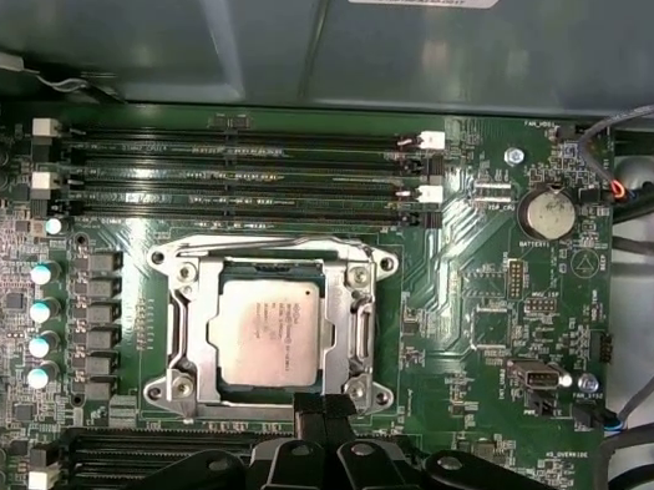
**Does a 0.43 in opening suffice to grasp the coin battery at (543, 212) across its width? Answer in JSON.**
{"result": false}

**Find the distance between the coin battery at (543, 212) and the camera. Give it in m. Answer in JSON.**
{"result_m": 0.200}

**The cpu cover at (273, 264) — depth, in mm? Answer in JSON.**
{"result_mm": 201}

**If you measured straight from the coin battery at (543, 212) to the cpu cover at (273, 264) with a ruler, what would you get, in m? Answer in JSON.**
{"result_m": 0.112}

